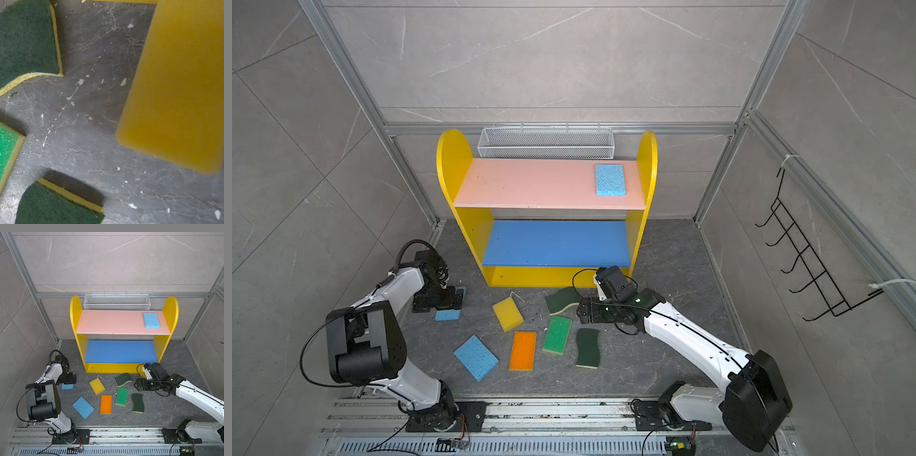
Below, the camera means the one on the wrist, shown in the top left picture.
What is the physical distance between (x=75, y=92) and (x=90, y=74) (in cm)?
2.1

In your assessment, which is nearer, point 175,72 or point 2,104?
point 175,72

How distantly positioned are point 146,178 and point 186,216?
0.126 ft

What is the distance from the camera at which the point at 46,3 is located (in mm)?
193

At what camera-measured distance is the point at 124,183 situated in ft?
0.681

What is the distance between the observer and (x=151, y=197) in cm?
20.7

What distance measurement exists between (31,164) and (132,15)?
6.22 inches

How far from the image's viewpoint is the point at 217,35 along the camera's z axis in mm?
186

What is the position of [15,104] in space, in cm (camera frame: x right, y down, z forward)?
(-9.7, -0.8, 21.2)

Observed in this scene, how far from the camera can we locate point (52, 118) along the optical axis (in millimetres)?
211

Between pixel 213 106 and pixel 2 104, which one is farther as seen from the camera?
pixel 2 104

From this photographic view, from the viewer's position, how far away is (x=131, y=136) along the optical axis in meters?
0.184

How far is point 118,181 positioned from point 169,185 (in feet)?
0.128

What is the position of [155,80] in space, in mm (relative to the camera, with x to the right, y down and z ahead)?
(28, -21, 185)

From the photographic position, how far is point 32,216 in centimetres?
18.4

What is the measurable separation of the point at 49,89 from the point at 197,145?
0.412 feet

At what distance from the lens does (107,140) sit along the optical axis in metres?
0.209

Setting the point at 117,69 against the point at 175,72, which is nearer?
the point at 175,72

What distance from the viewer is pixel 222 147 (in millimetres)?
183

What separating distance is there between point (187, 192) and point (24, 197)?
5.32 inches

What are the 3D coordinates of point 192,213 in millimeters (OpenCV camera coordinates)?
(59, 76, 206)
